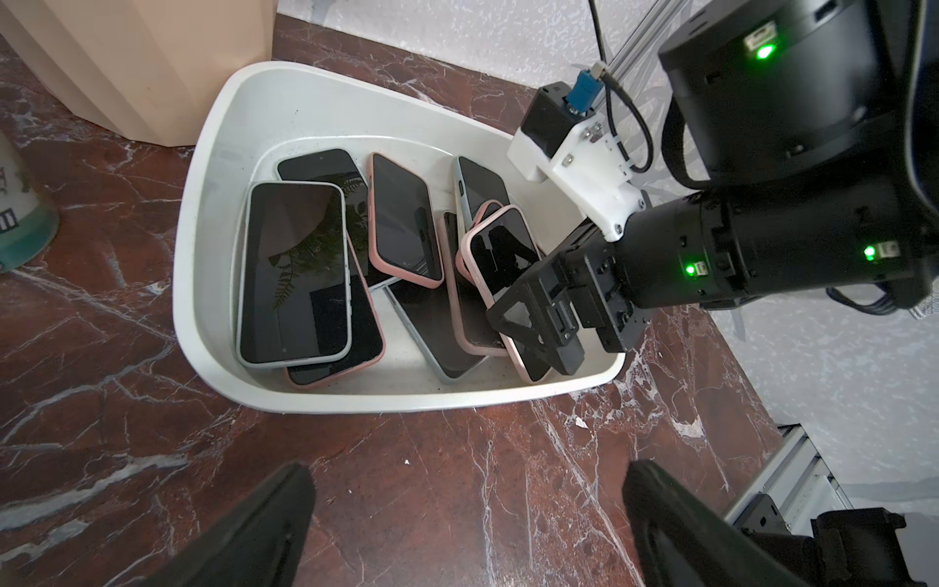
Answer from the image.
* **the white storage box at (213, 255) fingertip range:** 216 mm.
